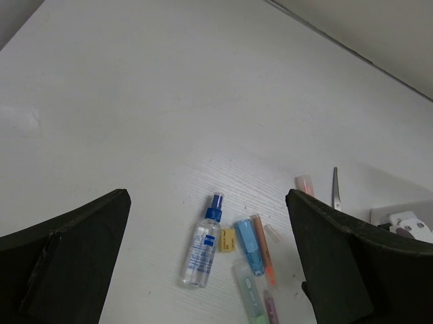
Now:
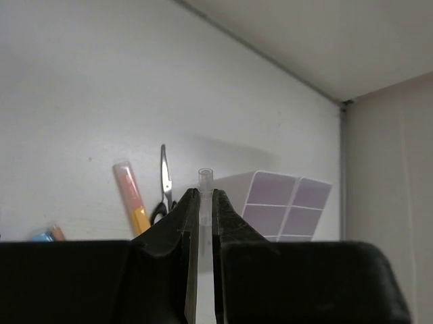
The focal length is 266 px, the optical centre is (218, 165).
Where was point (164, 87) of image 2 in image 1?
[337, 118]
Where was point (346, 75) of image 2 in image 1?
out of view
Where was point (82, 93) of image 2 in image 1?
[278, 117]
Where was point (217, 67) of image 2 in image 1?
[383, 105]
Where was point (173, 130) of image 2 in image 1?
[344, 156]
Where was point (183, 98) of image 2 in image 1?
[353, 129]
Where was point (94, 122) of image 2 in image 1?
[284, 140]
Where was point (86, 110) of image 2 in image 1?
[280, 130]
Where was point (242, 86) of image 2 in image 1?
[407, 124]
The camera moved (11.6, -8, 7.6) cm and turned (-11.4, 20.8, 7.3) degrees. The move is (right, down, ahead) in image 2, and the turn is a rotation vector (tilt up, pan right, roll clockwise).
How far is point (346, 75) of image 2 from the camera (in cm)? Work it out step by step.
In image 1: out of view, so can't triangulate
Depth ≈ 69.2 cm
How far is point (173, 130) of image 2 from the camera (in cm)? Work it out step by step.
In image 1: (344, 156)
Lens distortion: small
With the camera's turn undone = (344, 156) rotated by (11.4, -20.8, -7.3) degrees = (236, 96)
Parallax in x = 236 - 173 = 63 px
Pixels from centre = 236 - 218 = 18 px
Depth = (focal length × move right - pixels from centre × move ahead) / parallax = (266 × 11.6 - 18 × 7.6) / 63 = (3085.6 - 136.8) / 63 = 2948.8 / 63 = 46.8 cm
